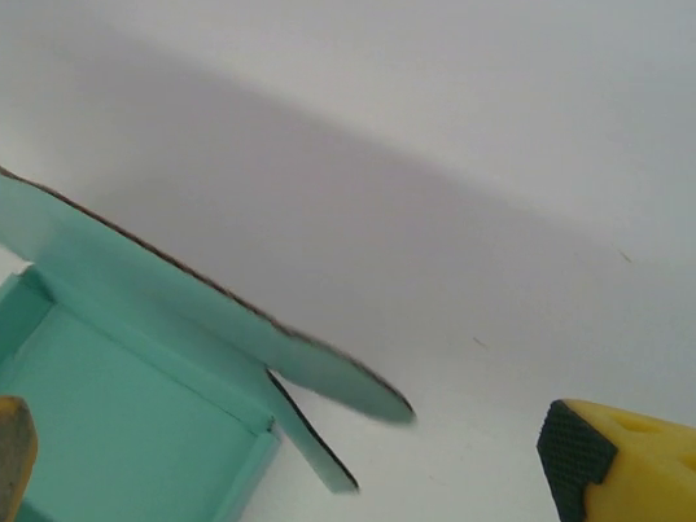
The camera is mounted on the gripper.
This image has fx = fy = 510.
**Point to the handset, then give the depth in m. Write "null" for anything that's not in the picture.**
null

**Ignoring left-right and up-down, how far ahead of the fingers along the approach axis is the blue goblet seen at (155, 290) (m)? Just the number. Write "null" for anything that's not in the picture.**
null

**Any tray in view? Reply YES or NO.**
YES

